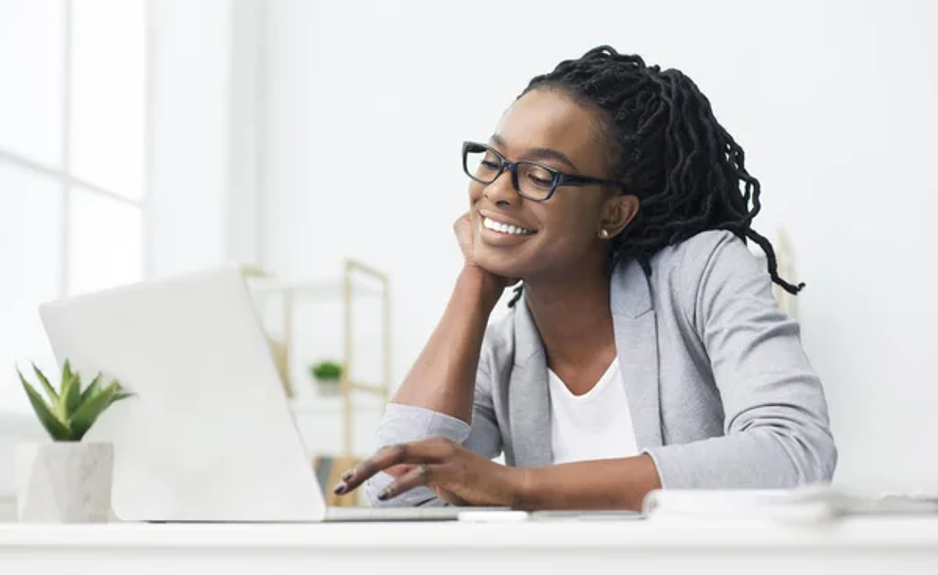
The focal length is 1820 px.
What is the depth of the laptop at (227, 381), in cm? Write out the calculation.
Edges: (41, 307), (450, 511)
True span ≈ 39.3 cm
Apparent span = √((450 - 41)² + (511 - 307)²) = 457 px
Distance = focal length · true span / apparent span = 1820 · 39.3 / 457 = 156.5 cm
